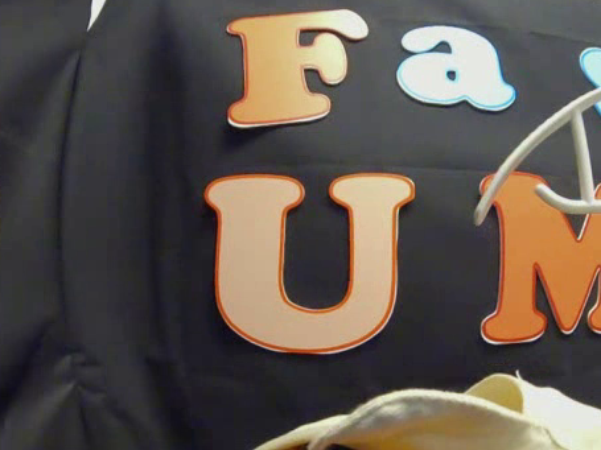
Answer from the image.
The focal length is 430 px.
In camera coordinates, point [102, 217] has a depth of 670 millimetres.
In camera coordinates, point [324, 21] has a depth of 745 millimetres.
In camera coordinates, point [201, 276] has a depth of 649 millimetres.
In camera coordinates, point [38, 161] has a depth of 614 millimetres.
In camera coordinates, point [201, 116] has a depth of 702 millimetres.
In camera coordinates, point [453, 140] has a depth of 651 millimetres.
